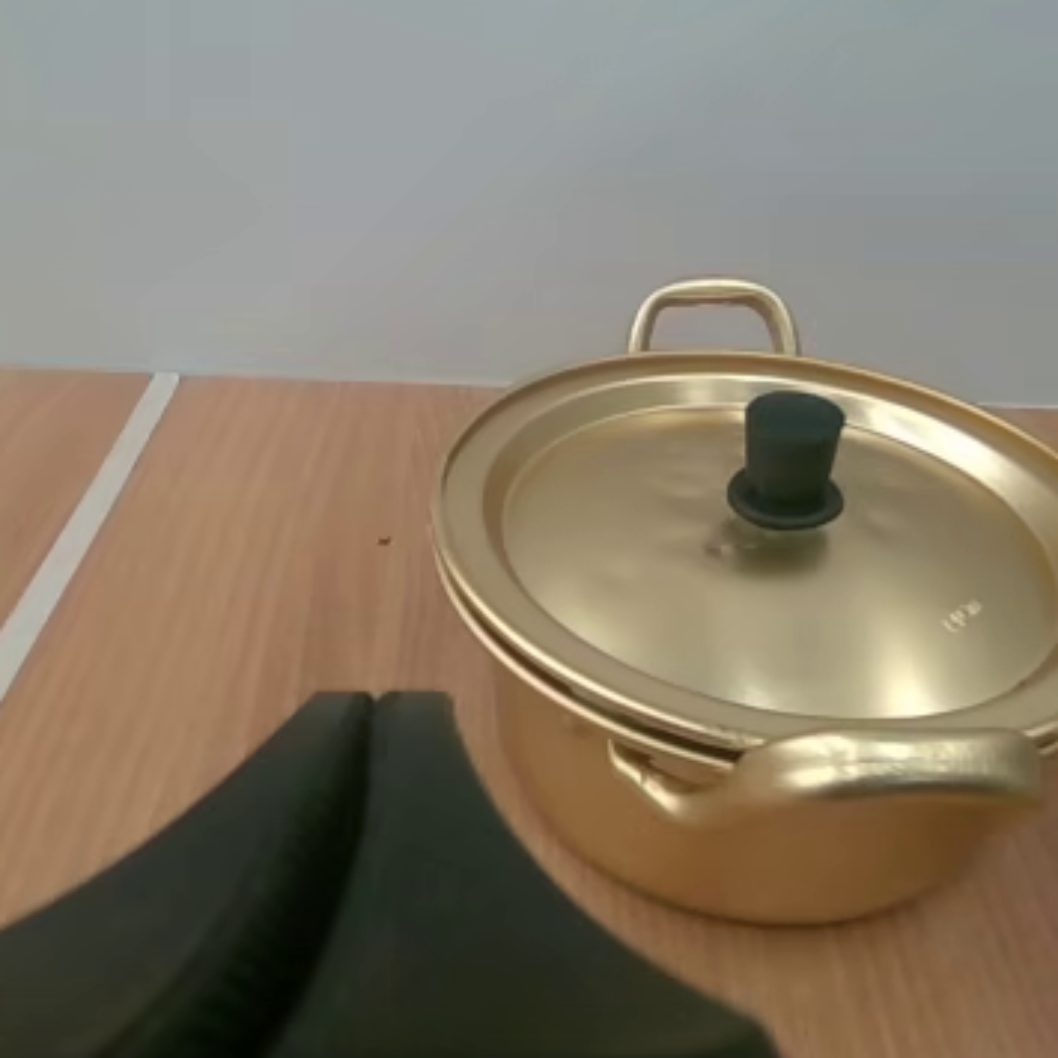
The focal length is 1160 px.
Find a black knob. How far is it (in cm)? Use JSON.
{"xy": [785, 490], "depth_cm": 27.4}
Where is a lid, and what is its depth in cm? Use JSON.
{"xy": [752, 549], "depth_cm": 26.7}
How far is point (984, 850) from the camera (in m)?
0.29
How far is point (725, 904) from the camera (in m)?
0.26
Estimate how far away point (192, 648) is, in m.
0.35
